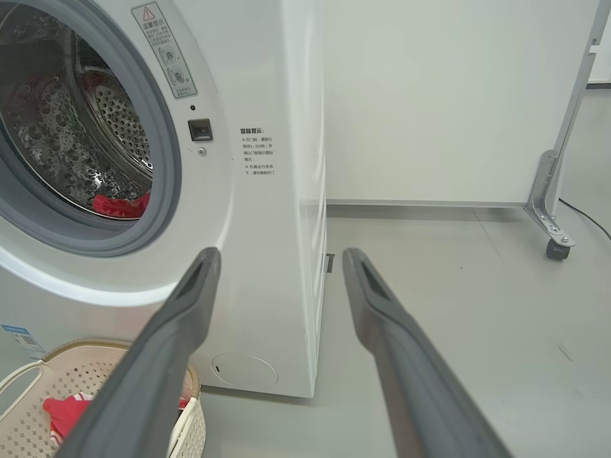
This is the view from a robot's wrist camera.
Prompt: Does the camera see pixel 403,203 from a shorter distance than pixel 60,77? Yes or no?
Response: No

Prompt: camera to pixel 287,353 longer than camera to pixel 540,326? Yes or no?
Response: No

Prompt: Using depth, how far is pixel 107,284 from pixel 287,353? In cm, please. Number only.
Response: 27.3

